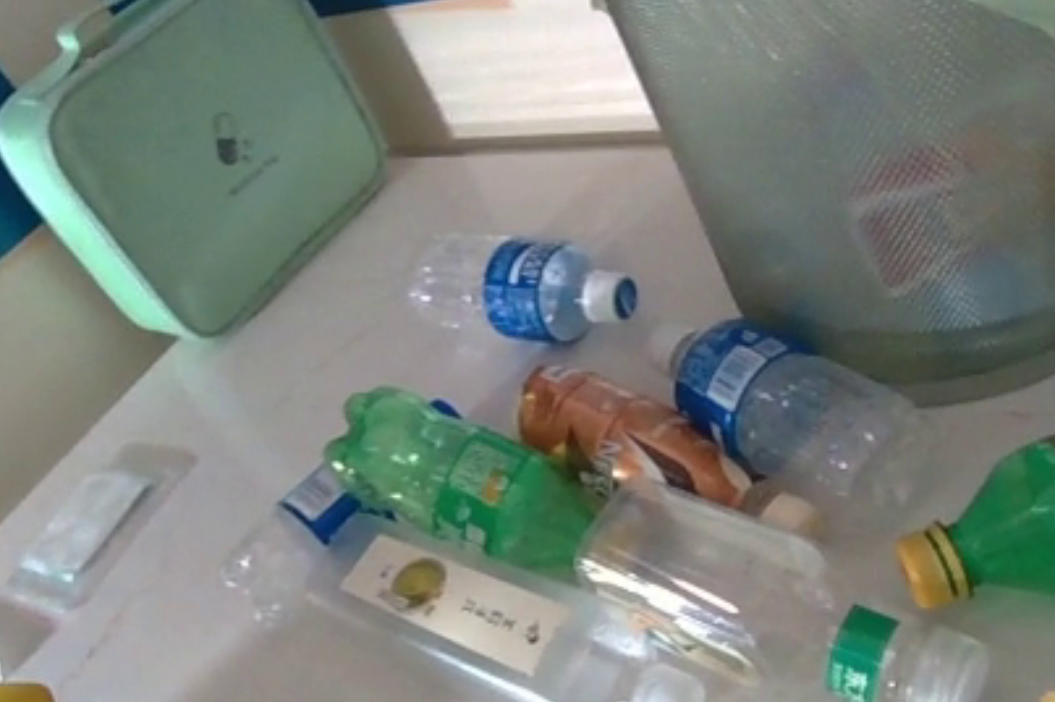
Please provide the camera-relative position of the blue-capped bottle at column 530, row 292 as an (x, y, z) triple in m, using the convention x right, y down, z forward. [0.001, -0.048, 0.620]
